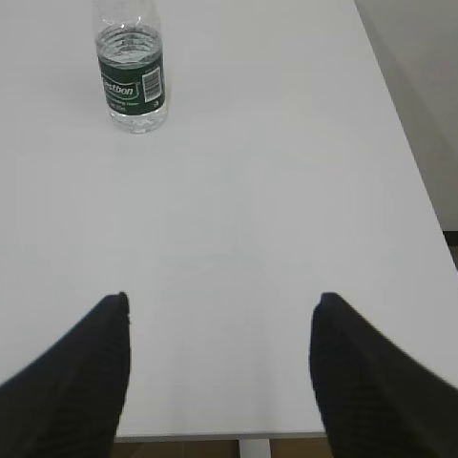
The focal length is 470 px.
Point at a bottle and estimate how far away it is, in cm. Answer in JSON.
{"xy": [132, 70], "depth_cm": 39.5}
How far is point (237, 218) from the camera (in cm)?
39.8
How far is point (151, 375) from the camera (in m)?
0.32
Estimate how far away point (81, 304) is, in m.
0.34
